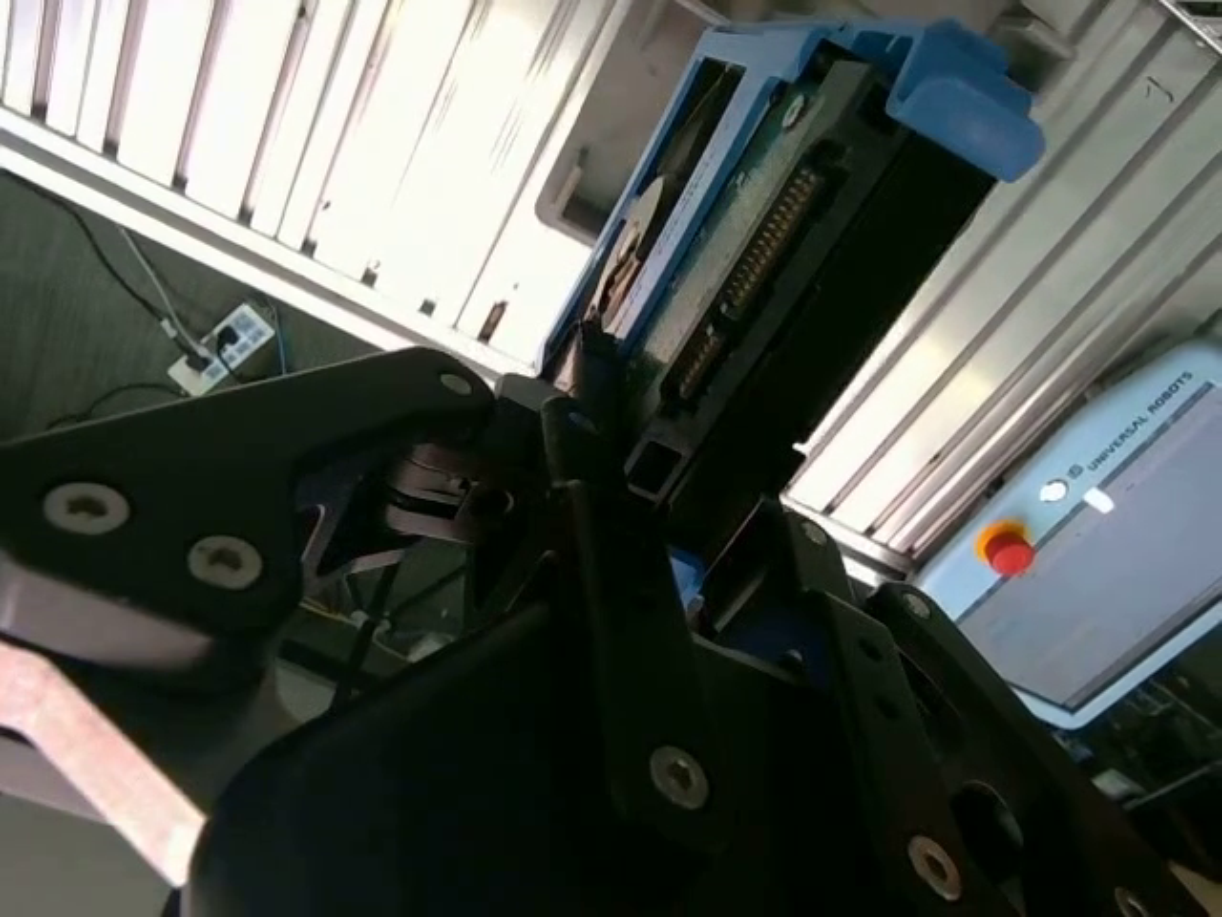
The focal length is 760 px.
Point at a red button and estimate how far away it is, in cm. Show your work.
Position in the image: (1007, 553)
Edge pixels: (992, 536), (1026, 570)
Size in the image = sqrt((1026 - 992)**2 + (570 - 536)**2) = 48 px
True size ~ 3.2 cm
Distance = focal length * true size / size in the image = 760 * 3.2 / 48 = 50.7 cm
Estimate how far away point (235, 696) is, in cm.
6.8
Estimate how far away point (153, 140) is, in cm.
43.5
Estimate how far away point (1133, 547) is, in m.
0.534
